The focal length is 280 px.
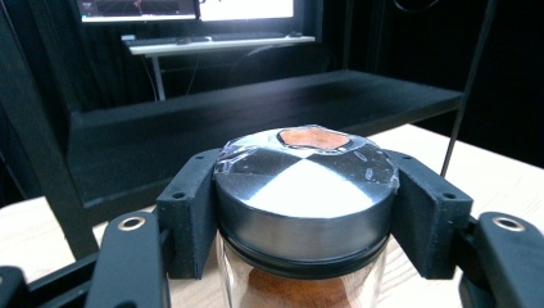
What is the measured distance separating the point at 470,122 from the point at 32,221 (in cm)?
133.8

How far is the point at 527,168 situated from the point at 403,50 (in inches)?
43.58

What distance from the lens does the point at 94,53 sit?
1.808 meters

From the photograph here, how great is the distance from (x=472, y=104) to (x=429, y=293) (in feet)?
3.755

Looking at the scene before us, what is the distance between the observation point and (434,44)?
3.866 feet

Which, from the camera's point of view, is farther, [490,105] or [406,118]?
[490,105]

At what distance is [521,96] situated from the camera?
3.102ft

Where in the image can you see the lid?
(307, 193)

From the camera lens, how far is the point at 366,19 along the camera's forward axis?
1.374m

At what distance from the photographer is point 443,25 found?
3.706ft

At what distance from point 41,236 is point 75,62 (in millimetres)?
2010

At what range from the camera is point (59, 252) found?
240 mm

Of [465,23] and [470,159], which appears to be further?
[465,23]

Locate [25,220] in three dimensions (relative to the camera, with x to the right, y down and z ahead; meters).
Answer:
(-0.248, 0.066, 0.278)

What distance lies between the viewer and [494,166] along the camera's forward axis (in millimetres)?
376

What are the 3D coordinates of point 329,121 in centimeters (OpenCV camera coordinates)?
(4.7, -2.8, 23.2)

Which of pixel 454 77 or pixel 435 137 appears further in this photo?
pixel 454 77

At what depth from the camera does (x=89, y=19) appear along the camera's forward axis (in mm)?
1452
